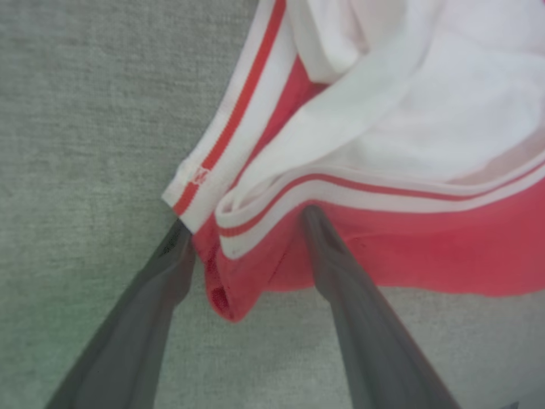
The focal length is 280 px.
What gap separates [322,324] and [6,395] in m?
0.113

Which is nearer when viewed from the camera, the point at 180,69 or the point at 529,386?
the point at 180,69

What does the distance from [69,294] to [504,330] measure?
215 mm

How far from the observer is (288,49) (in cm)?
8.8

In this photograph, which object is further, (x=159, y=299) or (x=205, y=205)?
(x=205, y=205)

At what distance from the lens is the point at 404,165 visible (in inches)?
4.10

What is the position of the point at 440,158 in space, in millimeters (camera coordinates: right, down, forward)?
(66, -18, 109)

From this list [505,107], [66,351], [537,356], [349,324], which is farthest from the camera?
[537,356]

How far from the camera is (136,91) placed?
81 mm

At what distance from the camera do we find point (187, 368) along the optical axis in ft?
0.340

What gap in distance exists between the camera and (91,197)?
0.268 feet

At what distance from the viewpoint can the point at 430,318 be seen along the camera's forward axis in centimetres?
13.8

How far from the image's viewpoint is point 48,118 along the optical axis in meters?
0.075

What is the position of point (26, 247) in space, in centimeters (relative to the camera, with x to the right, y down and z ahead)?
(-7.3, 1.3, 7.9)

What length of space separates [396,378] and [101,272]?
0.085 m

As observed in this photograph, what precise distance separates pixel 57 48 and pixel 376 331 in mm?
111

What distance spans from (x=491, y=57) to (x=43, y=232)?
171 mm

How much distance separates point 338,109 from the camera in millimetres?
92

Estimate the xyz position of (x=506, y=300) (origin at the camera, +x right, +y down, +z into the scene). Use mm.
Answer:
(129, 53, 153)

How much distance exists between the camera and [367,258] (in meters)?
0.114

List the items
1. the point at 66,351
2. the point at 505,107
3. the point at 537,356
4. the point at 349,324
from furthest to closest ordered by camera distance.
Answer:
1. the point at 537,356
2. the point at 505,107
3. the point at 66,351
4. the point at 349,324
